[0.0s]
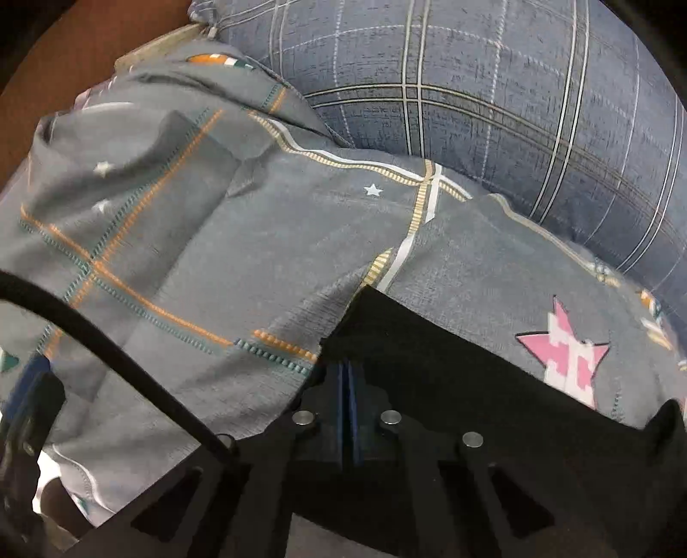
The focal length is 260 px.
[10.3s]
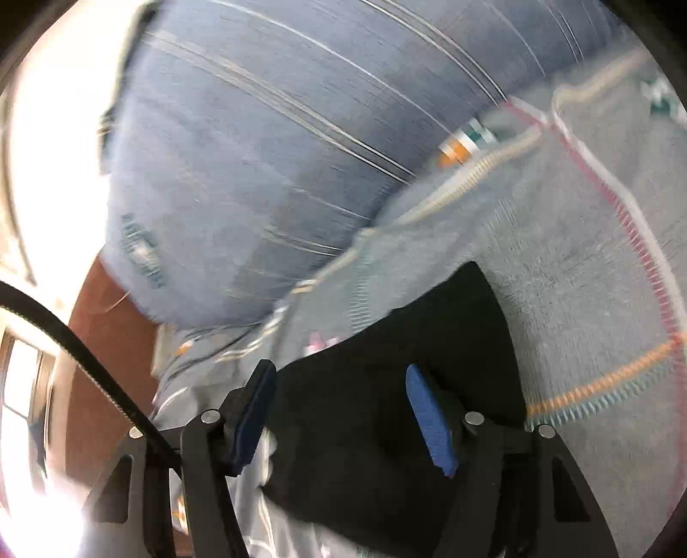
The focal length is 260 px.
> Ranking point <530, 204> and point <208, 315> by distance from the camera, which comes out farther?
point <208, 315>
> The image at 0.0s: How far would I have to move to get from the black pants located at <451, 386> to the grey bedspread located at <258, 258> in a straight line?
around 13.9 centimetres
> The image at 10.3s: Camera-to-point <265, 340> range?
around 38.8 centimetres
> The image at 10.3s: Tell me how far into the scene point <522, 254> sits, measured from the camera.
around 12.9 centimetres
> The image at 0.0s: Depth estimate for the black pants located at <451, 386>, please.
around 11.3 centimetres
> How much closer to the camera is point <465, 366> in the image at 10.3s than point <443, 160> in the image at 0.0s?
11.9 centimetres
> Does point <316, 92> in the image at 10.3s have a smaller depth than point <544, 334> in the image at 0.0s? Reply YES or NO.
NO
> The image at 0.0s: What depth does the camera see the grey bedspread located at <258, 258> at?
around 16.9 centimetres
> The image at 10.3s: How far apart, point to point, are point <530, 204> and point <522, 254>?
around 3.8 centimetres
